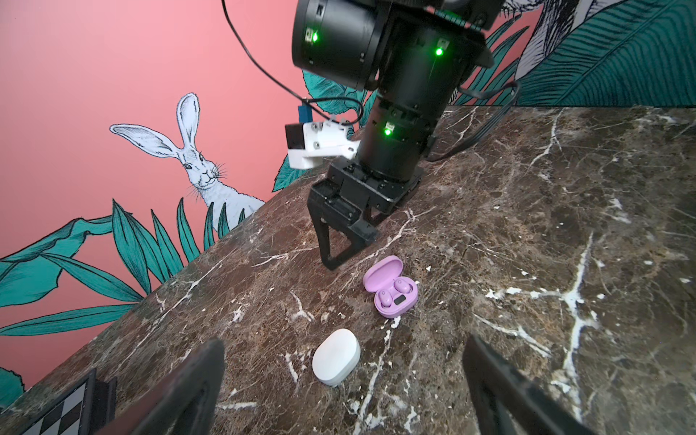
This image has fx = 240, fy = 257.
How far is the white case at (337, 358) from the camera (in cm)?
26.4
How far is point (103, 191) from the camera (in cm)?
47.4
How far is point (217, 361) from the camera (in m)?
0.090
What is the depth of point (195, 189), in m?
0.572
